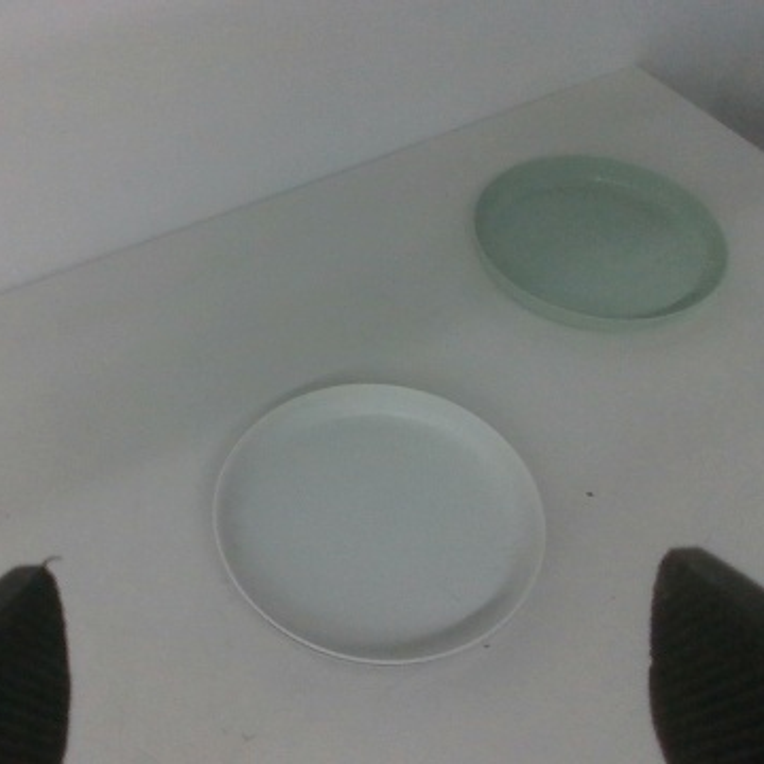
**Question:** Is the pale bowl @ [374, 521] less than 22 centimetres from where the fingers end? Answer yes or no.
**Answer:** no

